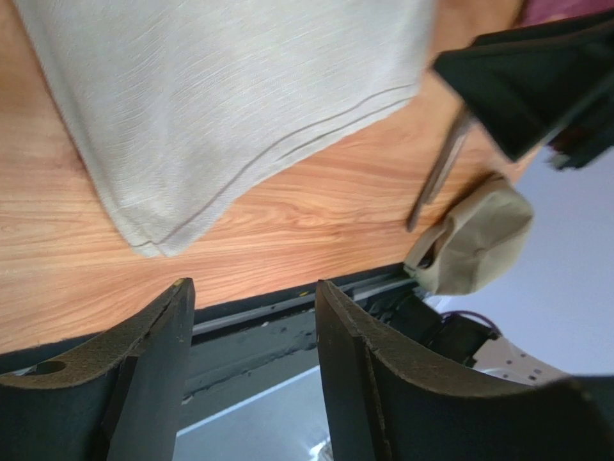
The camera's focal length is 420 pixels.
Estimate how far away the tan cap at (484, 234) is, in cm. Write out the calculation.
True span ≈ 17.9 cm
Edge pixels: (424, 288), (526, 199)
Apparent span = √((526 − 424)² + (288 − 199)²) = 135 px
Depth = focal length × true span / apparent span = 420 × 17.9 / 135 = 55.7 cm
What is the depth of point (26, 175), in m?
0.180
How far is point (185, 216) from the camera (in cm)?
25.5
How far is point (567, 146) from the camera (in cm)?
21.9
